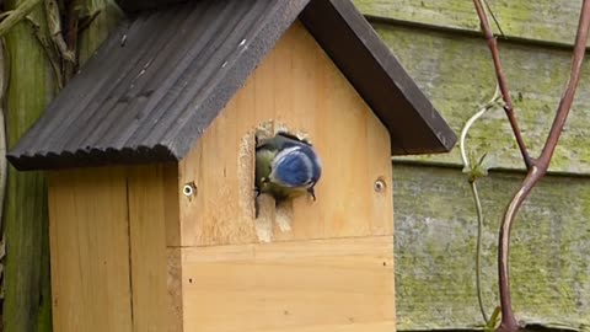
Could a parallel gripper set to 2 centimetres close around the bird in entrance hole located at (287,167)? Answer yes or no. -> no
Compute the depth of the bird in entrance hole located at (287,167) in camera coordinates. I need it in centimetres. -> The depth is 103.9 centimetres.
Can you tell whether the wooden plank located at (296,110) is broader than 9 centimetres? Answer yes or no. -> yes
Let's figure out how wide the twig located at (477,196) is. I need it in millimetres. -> Close to 3 millimetres.
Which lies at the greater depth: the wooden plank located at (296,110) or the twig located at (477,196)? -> The twig is further away.
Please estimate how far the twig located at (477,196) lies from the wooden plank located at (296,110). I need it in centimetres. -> Estimated: 25.1 centimetres.
